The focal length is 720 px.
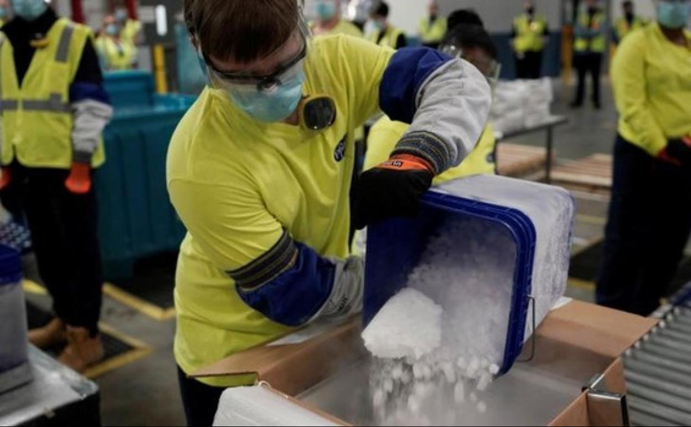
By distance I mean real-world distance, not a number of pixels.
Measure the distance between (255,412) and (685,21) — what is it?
272cm

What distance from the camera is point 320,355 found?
1.10 meters

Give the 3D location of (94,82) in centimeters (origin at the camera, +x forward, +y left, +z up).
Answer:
(280, 98, 51)

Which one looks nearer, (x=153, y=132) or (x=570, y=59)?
(x=153, y=132)

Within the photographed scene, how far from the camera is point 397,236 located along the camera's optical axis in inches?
43.6

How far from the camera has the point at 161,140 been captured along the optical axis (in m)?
4.04

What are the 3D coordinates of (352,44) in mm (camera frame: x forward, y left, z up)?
(1237, -12, 293)

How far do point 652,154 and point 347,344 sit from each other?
215 centimetres

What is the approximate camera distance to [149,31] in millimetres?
5953

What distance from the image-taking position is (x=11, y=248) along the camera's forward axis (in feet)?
5.86

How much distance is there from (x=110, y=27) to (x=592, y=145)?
690 centimetres

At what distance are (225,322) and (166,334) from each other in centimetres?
222

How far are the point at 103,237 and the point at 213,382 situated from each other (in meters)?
2.78

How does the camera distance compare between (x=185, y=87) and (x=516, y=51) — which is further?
(x=516, y=51)

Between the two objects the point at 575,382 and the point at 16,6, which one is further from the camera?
the point at 16,6

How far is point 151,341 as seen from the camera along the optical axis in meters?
3.32

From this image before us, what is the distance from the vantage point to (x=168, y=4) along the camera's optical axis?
2.50 m

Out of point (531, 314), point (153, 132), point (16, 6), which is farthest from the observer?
point (153, 132)

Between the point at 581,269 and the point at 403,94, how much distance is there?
3.24m

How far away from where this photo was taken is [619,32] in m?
10.6

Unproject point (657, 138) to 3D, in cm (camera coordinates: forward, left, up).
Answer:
(280, -122, 29)

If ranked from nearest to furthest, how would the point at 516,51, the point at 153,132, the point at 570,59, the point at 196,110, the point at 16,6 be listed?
1. the point at 196,110
2. the point at 16,6
3. the point at 153,132
4. the point at 516,51
5. the point at 570,59

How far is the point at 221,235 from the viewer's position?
1145mm
